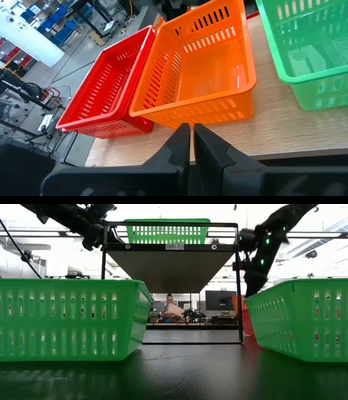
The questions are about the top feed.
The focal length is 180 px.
Relative to the camera, the orange basket @ <206, 71> sits at a depth of 23.6cm.
Pixel <120, 164> sits 21.4cm from the camera.
The estimated depth of pixel <273, 82> from the camera is 17.2cm.
